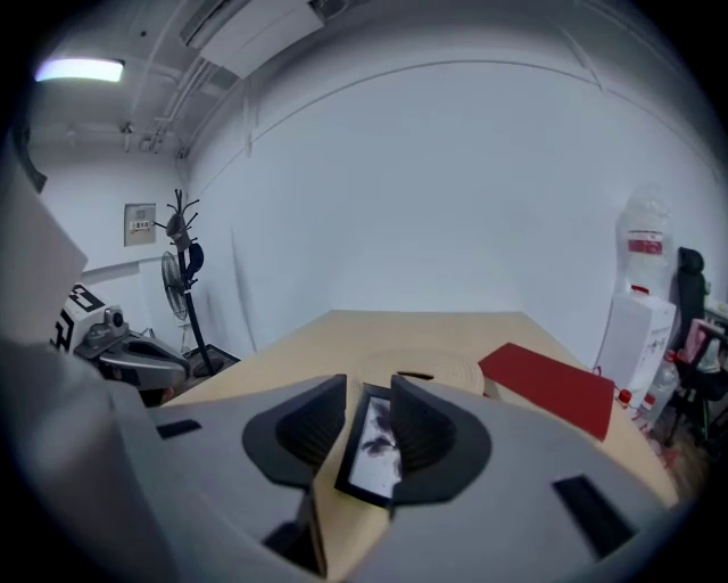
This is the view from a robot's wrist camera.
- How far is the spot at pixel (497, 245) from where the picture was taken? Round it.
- The camera is 64 centimetres from the spot at pixel (497, 245).
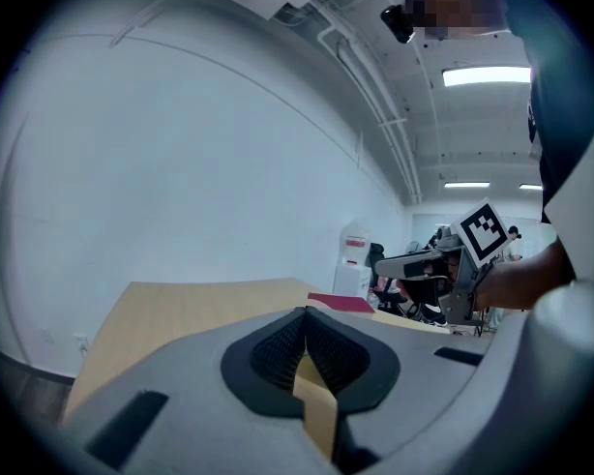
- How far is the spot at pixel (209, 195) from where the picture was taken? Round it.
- The camera is 70 centimetres from the spot at pixel (209, 195).
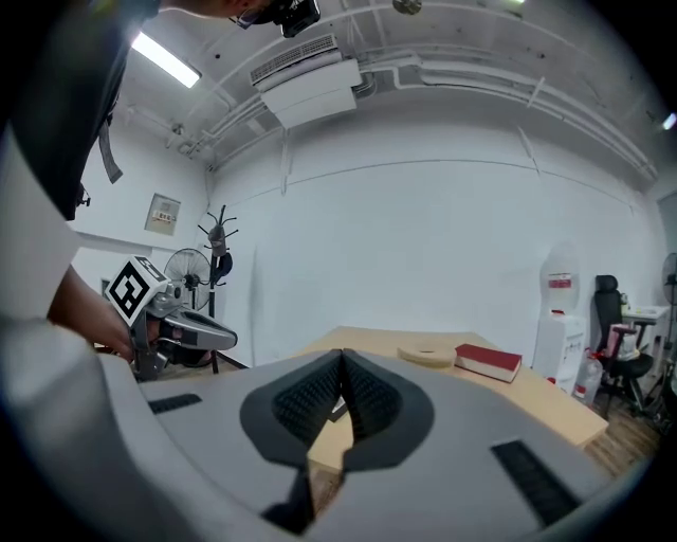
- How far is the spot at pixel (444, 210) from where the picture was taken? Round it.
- The camera is 106 centimetres from the spot at pixel (444, 210).
